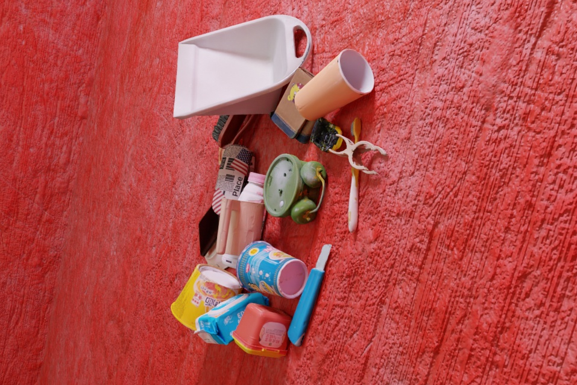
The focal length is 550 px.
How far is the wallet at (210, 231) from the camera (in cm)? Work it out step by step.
Edge pixels: (210, 207), (203, 256)
Real span across the line of sight ~ 11.4 cm
Apparent span = sqrt((210 - 203)**2 + (256 - 207)**2) = 49 px
Depth = focal length * real span / apparent span = 550 * 11.4 / 49 = 128.0 cm
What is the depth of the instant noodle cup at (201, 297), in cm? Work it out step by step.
Edge pixels: (223, 270), (186, 327)
Real span across the line of sight ~ 14.4 cm
Apparent span = sqrt((223 - 186)**2 + (327 - 270)**2) = 68 px
Depth = focal length * real span / apparent span = 550 * 14.4 / 68 = 116.5 cm
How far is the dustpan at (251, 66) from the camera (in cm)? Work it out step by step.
Edge pixels: (178, 49), (311, 49)
Real span across the line of sight ~ 26.6 cm
Apparent span = 311 - 178 = 133 px
Depth = focal length * real span / apparent span = 550 * 26.6 / 133 = 110.0 cm
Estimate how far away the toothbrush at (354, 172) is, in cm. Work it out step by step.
Edge pixels: (356, 117), (351, 232)
Real span across the line of sight ~ 18.6 cm
Apparent span = sqrt((356 - 351)**2 + (232 - 117)**2) = 115 px
Depth = focal length * real span / apparent span = 550 * 18.6 / 115 = 89.0 cm
